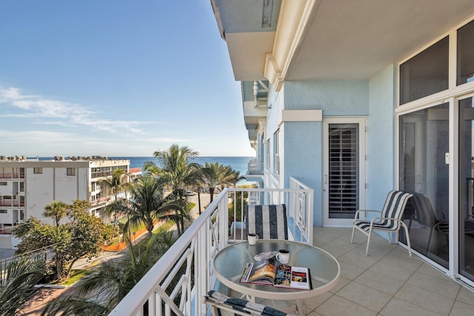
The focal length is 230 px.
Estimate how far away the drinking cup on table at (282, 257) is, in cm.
168.7
